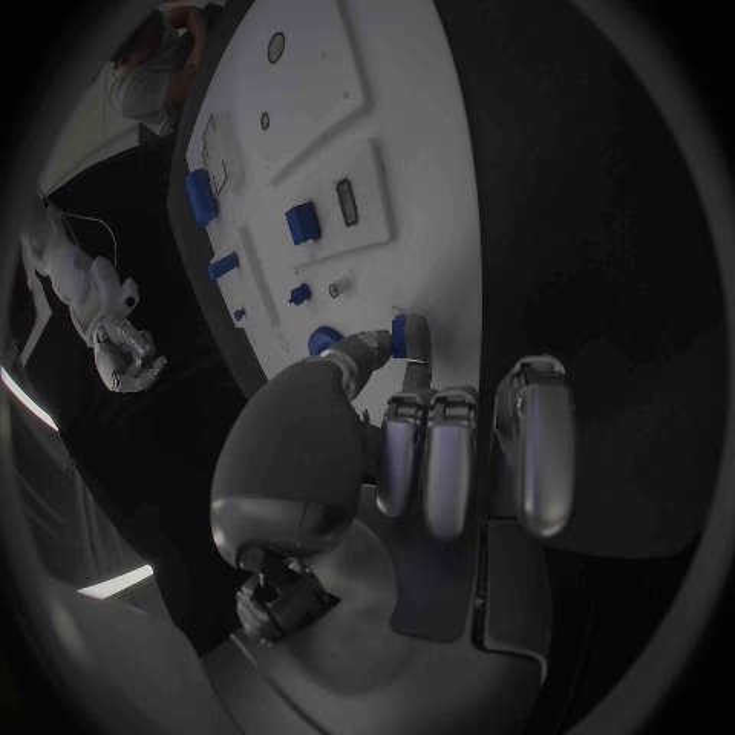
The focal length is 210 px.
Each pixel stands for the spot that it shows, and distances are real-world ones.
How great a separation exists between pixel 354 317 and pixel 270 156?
13.4cm

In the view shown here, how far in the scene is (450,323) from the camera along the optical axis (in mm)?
131

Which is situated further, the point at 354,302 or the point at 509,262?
the point at 354,302

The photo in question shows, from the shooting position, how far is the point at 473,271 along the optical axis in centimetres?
10.6

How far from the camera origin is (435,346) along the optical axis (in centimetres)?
14.8

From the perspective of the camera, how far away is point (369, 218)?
116 mm

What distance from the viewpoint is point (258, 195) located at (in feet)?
0.54

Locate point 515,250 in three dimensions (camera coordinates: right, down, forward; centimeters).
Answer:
(7.9, -5.2, 9.2)

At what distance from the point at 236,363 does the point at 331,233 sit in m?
0.53

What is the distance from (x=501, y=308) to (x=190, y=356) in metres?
1.64

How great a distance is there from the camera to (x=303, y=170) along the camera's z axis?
0.13 m

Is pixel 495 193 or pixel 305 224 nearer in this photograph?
pixel 495 193

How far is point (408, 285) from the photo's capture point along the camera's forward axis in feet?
0.44

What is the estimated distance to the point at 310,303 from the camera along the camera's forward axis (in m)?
0.21

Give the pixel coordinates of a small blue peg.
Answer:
[403, 336]

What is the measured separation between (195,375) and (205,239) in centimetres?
119.8

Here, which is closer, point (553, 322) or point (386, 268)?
point (553, 322)

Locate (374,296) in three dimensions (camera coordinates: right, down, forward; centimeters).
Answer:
(0.2, -4.4, 15.6)
